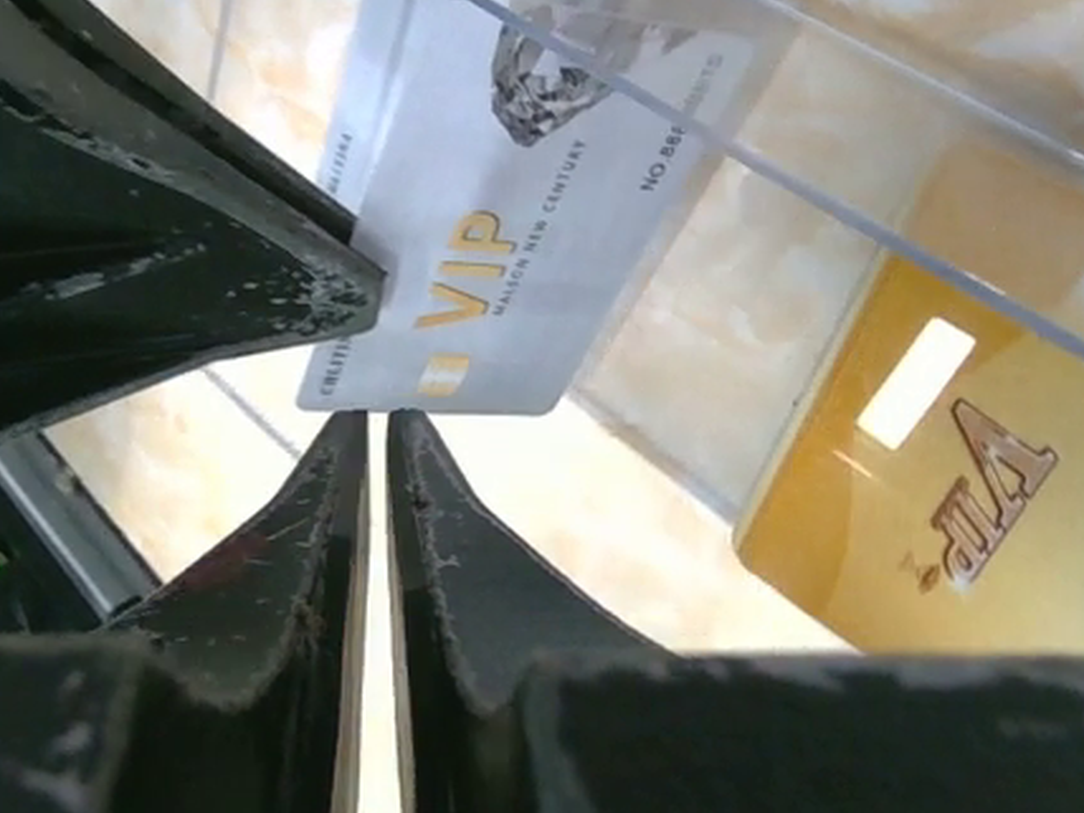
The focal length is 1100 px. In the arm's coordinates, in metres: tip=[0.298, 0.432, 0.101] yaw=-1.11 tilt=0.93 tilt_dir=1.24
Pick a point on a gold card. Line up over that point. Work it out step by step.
Gold card: at (1001, 510)
Spot straight below the gripper: (677, 307)
Offset right in the picture ≈ 0.061 m
Offset up in the picture ≈ -0.018 m
Picture right, in the arm's axes = (cos(yaw), sin(yaw)) = (cos(-1.11), sin(-1.11)) = (0.445, -0.896)
Picture up, in the arm's axes = (-sin(yaw), cos(yaw)) = (0.896, 0.445)
Move = offset right × picture right + offset up × picture up = 0.061 × (0.445, -0.896) + (-0.018) × (0.896, 0.445) = (0.011, -0.063) m
Goal = tip + move = (0.298, 0.432) + (0.011, -0.063) = (0.309, 0.369) m
Distance to move = √(0.011² + (-0.063)²) = 0.064 m
Lined up already (within 0.02 m)? 0.064 ≥ 0.02, so no
